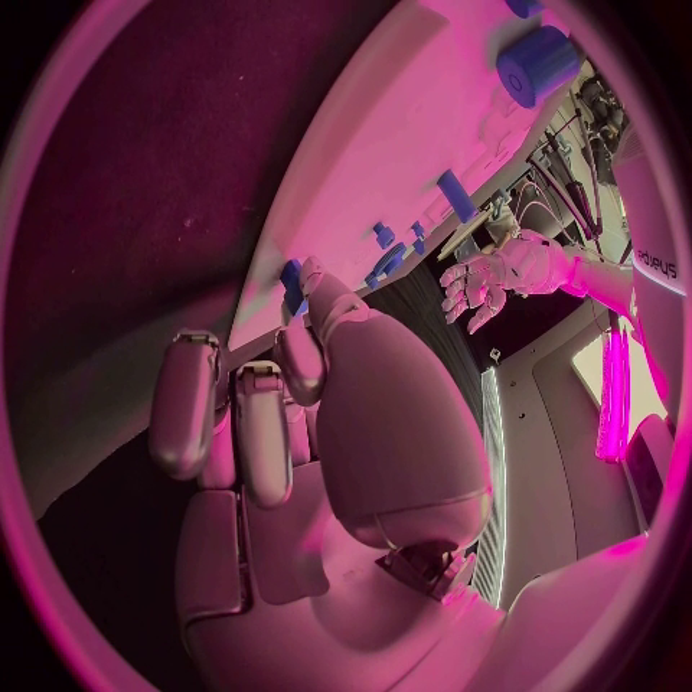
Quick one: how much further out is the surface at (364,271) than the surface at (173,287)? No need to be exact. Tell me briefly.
Roughly 201 mm farther from the camera.
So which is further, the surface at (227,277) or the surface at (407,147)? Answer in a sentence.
The farther one is the surface at (227,277).
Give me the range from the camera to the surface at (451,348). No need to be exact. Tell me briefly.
Estimated at 1959 mm.
